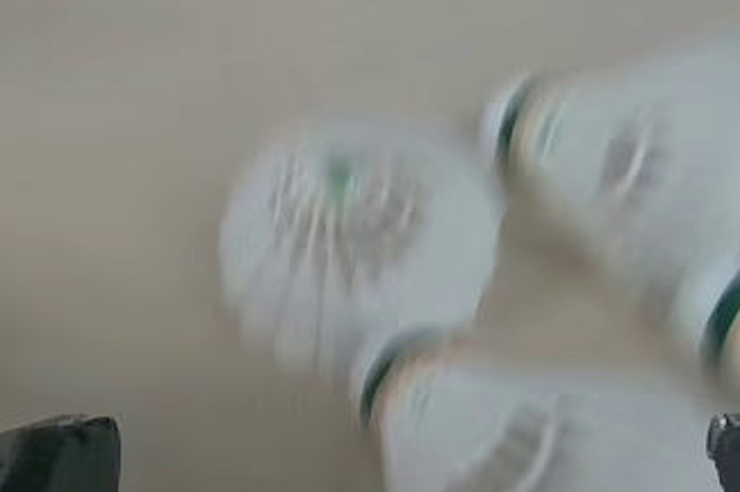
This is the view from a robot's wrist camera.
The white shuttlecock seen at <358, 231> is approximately 7.2 centimeters in width.
